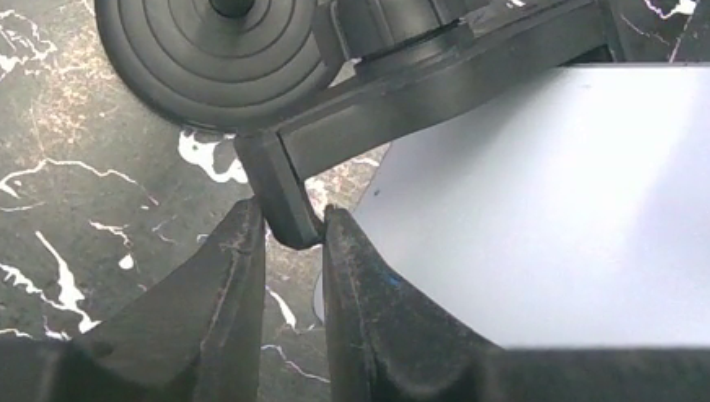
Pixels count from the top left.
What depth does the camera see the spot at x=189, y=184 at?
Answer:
About 12.0 inches
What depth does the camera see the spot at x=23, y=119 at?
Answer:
About 11.1 inches
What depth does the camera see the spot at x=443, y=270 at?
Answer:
About 5.3 inches
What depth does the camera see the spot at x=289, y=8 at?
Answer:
About 12.0 inches
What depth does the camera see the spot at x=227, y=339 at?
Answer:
About 3.1 inches
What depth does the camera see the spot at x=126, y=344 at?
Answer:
About 3.0 inches
